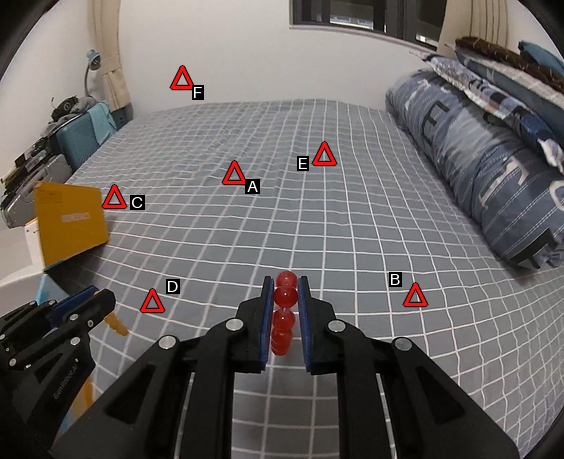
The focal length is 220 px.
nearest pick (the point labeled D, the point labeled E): The point labeled D
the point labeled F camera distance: 80 centimeters
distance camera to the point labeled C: 47 centimeters
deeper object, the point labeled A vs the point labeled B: The point labeled A
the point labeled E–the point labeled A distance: 27 centimeters
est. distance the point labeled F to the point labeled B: 124 centimeters
